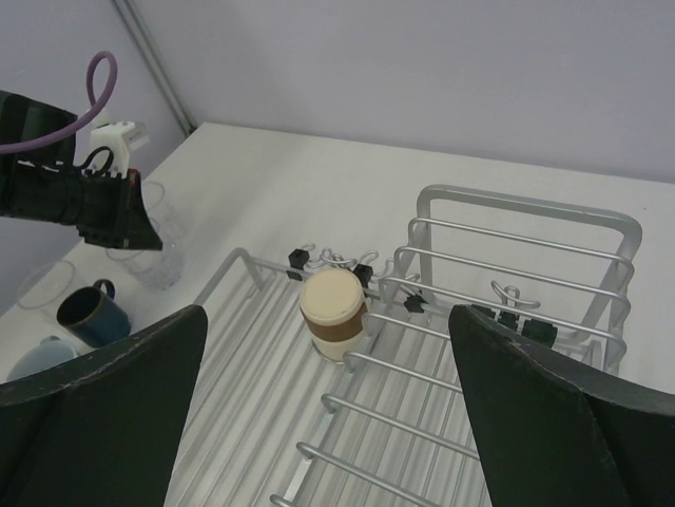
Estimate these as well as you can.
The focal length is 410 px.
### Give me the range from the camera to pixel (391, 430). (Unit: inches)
17.3

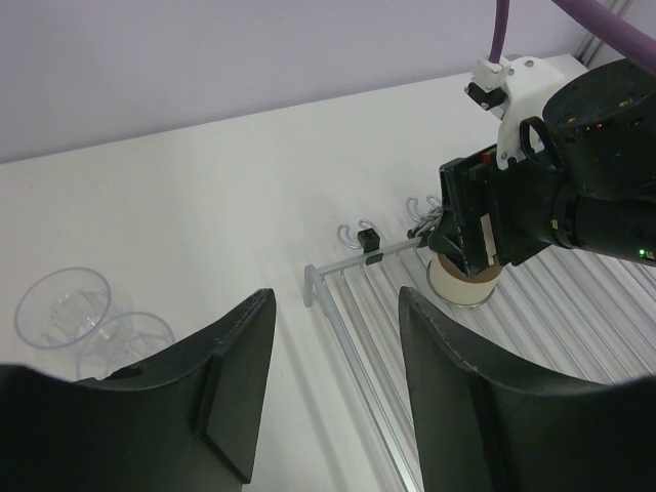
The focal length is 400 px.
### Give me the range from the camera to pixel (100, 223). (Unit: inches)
20.9

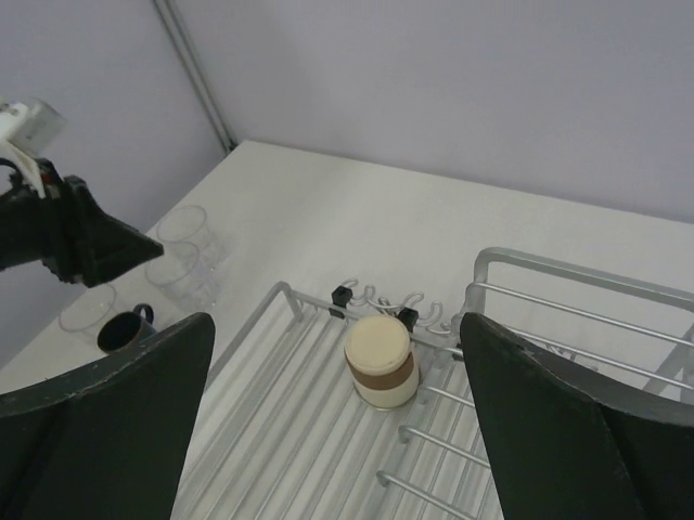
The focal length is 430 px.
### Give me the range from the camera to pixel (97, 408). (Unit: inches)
3.2

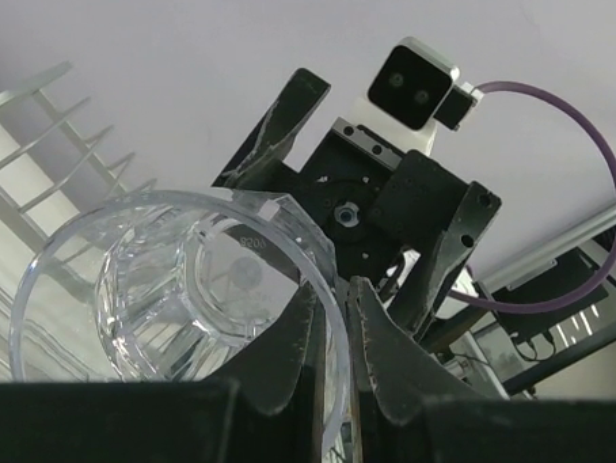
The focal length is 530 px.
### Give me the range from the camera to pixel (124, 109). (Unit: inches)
31.8

